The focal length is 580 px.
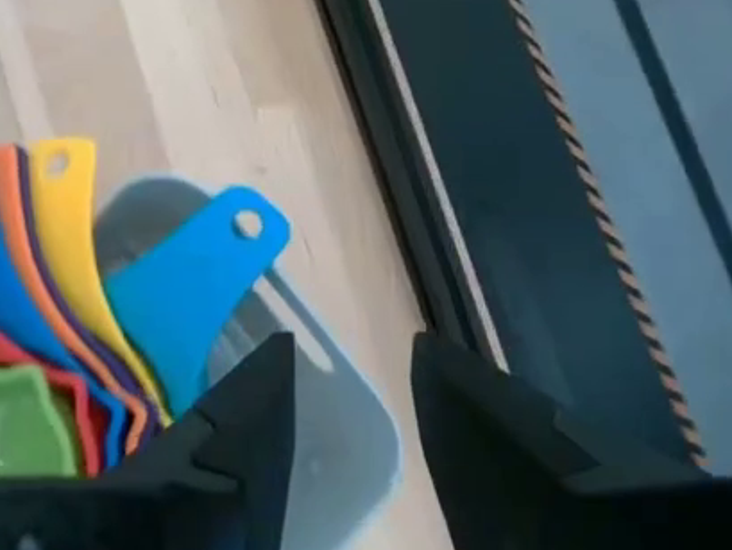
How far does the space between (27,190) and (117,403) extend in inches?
3.11

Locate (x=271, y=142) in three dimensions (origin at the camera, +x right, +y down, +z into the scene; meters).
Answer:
(-0.049, -0.067, 0.290)

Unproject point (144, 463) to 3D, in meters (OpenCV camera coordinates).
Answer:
(-0.024, 0.020, 0.059)

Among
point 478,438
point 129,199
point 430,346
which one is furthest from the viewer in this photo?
point 129,199

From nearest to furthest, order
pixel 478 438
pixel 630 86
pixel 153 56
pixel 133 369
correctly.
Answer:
1. pixel 478 438
2. pixel 133 369
3. pixel 153 56
4. pixel 630 86

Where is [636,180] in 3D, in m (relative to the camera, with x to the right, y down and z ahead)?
(0.578, -0.205, 1.322)

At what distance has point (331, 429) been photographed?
22.1 centimetres

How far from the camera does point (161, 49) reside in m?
0.276

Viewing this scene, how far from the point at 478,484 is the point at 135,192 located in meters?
0.156

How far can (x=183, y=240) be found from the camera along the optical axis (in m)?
0.185

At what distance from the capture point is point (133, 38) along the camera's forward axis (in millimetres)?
272

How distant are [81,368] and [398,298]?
17.1cm

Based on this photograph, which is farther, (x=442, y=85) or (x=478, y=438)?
(x=442, y=85)

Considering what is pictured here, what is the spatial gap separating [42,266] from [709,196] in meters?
1.516

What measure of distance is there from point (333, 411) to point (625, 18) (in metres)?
1.467

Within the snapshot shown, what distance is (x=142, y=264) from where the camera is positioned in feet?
0.598

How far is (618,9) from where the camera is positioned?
4.563ft

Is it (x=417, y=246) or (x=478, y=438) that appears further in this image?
(x=417, y=246)

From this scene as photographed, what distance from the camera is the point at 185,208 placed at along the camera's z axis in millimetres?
196

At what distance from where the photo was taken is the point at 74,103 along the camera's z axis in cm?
25.6

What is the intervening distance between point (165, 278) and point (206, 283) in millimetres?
14

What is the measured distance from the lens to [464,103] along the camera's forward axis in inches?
13.48

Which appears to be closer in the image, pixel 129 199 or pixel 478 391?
pixel 478 391
